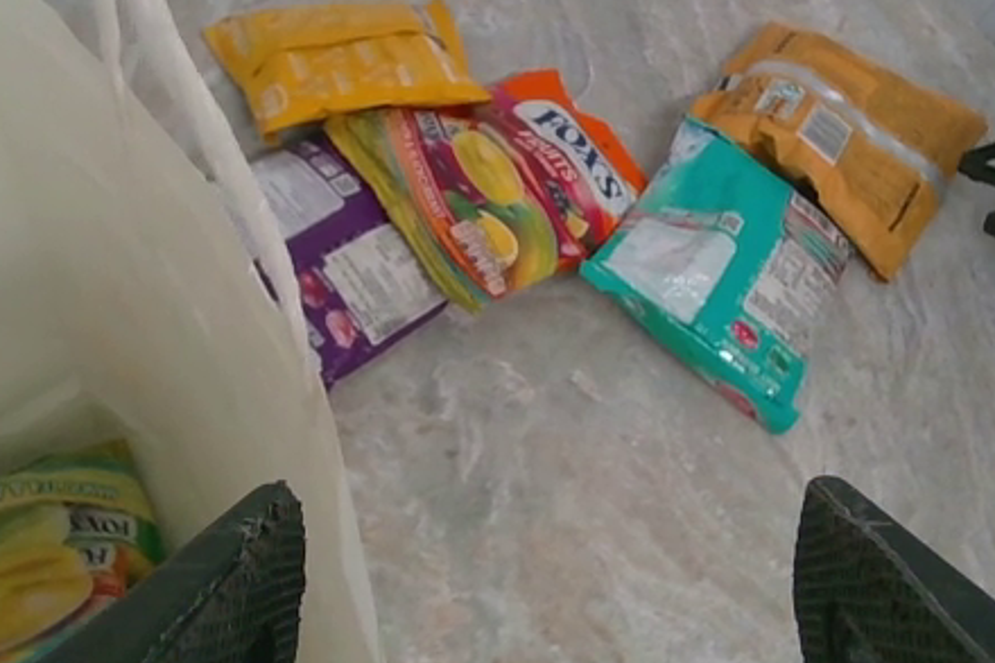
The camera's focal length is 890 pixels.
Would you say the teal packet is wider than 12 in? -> No.
